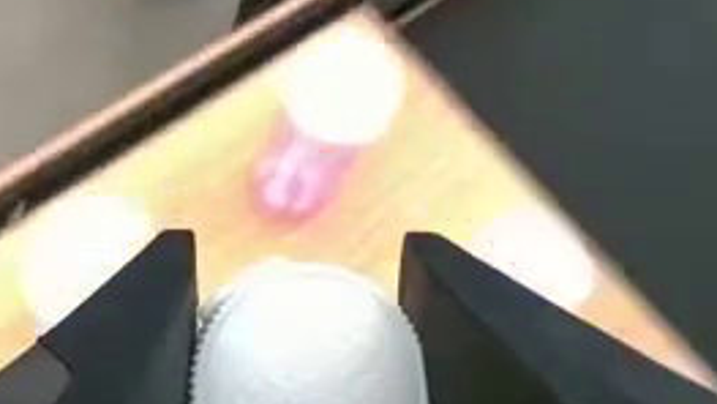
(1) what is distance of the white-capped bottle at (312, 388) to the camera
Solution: About 9.2cm.
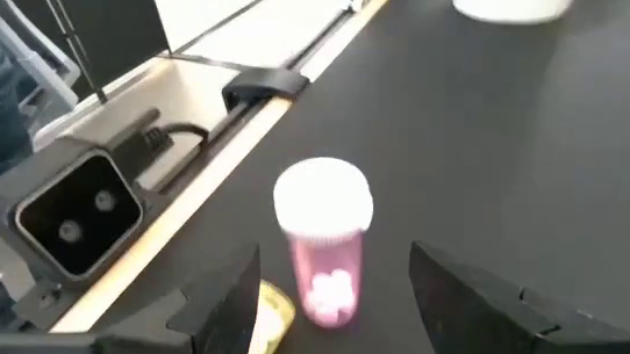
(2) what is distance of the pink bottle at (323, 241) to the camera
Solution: About 10.2cm.
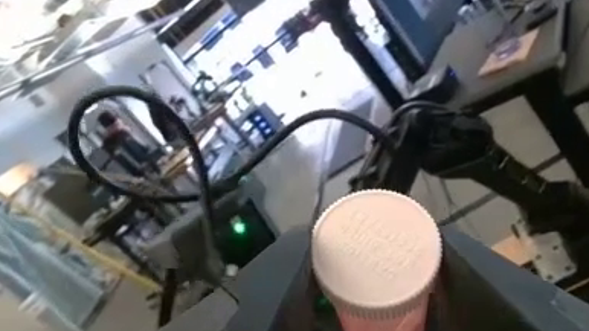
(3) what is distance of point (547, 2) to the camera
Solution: About 126.9cm.
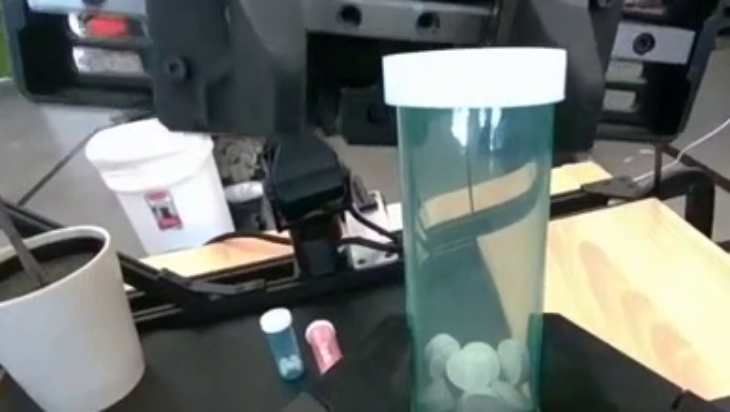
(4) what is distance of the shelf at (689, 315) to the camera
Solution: About 44.1cm.
